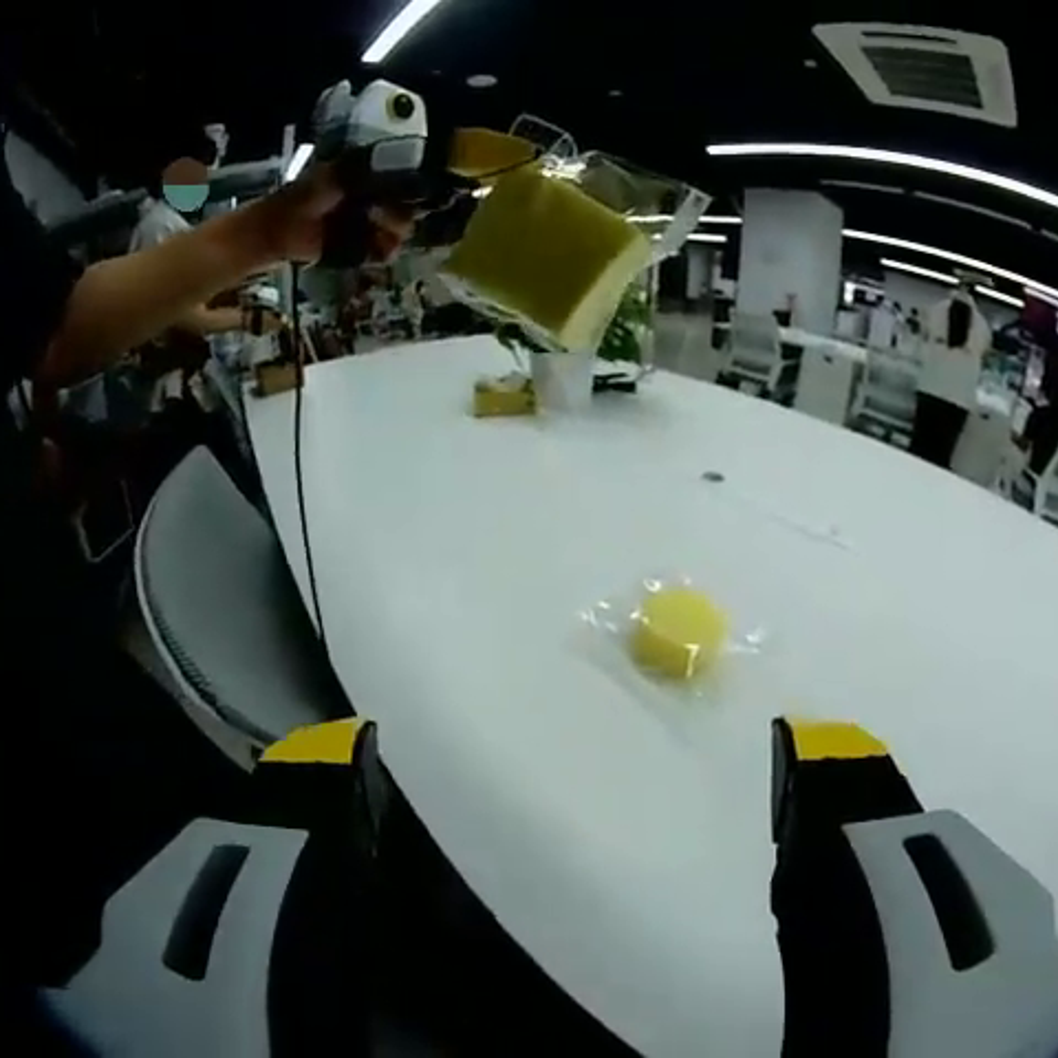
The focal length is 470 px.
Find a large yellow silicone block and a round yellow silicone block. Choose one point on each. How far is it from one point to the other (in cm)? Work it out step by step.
Large yellow silicone block: pixel (547, 252), depth ≈ 19.4 cm
Round yellow silicone block: pixel (679, 638), depth ≈ 36.0 cm
Difference across the image ≈ 24.1 cm
Depth difference = 36.0 - 19.4 = 16.6 cm
Distance = √(difference across the image² + depth difference²) = √(24.1² + 16.6²) = 29.3 cm
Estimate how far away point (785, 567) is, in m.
0.506
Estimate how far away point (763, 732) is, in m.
0.313
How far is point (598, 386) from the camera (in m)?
1.137
